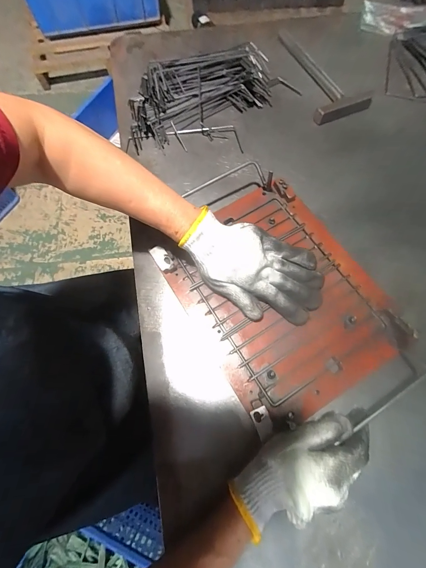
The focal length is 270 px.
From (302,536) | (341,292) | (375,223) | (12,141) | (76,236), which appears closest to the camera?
(12,141)

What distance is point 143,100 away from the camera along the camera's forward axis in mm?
509

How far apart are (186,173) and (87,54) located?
1766 mm

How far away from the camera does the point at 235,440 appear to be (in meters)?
0.337

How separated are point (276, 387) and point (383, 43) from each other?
2.426 ft

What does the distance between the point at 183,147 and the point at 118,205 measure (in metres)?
0.240

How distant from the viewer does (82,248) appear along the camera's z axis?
121.0 cm

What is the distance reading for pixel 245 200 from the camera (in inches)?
17.02

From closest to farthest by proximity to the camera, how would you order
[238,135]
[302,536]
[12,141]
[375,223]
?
1. [12,141]
2. [302,536]
3. [375,223]
4. [238,135]

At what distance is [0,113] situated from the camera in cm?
22.7

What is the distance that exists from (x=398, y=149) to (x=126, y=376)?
591 mm

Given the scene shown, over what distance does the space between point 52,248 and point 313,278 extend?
119.9 centimetres

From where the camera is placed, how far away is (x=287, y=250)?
0.368 m

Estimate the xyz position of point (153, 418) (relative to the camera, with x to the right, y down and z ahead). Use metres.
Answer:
(-0.075, 0.169, 0.342)

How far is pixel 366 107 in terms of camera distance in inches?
19.90

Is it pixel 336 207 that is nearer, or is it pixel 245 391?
pixel 245 391

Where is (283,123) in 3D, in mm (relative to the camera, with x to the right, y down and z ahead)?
(132, -298, 503)

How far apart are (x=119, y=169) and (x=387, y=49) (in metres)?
0.651

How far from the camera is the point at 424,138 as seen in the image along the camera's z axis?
479 millimetres

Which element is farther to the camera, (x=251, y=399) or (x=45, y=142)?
(x=251, y=399)

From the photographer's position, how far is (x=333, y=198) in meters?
0.433

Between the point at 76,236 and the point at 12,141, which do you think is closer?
the point at 12,141

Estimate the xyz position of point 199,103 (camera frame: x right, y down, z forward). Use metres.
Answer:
(-0.025, -0.338, 0.507)
